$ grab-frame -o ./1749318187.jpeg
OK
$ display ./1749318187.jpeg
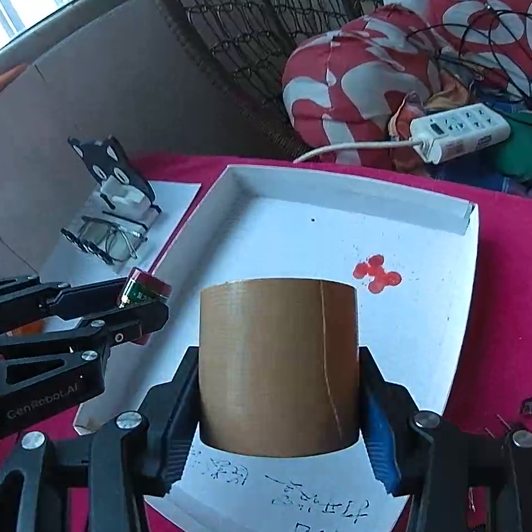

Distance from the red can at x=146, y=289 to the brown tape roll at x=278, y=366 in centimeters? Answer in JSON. {"answer_cm": 13.4}
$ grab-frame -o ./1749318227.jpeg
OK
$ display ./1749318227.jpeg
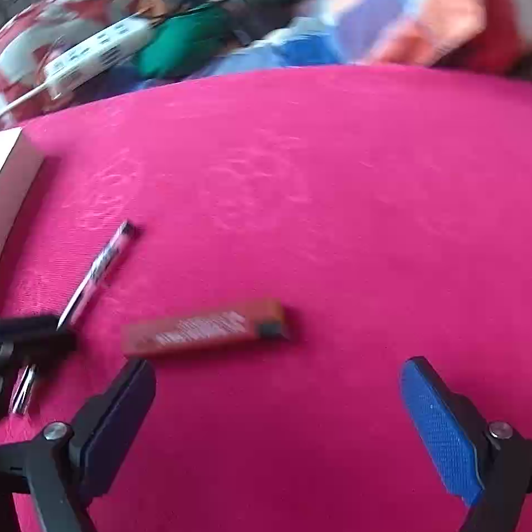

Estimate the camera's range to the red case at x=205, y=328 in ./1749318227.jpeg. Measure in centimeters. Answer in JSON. {"answer_cm": 14.8}
